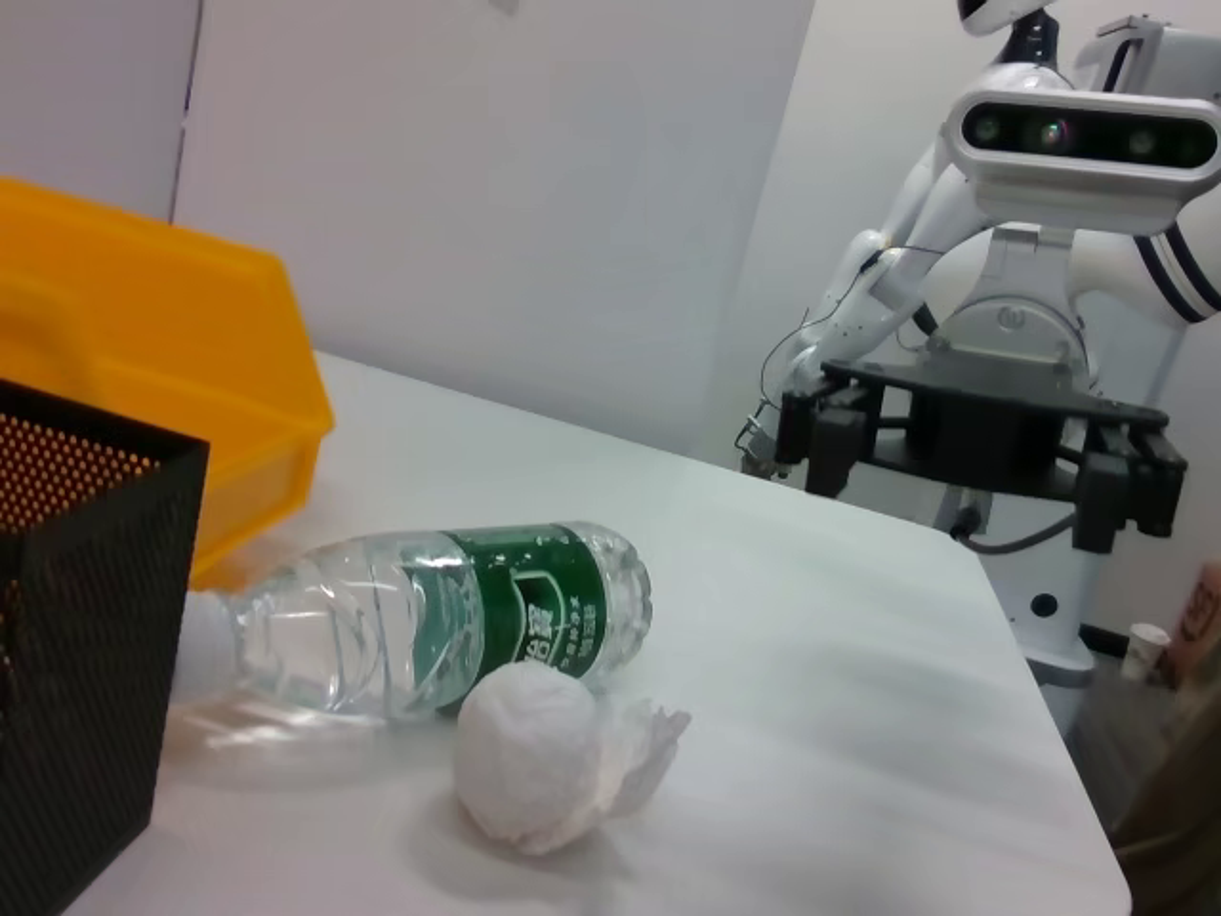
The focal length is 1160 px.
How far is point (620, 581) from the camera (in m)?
0.424
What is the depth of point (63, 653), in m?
0.245
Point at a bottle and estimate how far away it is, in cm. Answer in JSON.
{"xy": [449, 619], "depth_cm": 37.7}
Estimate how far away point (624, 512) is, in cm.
66.6
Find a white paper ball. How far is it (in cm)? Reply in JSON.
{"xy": [544, 754], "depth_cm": 32.8}
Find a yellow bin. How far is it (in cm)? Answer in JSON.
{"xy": [134, 365], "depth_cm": 48.9}
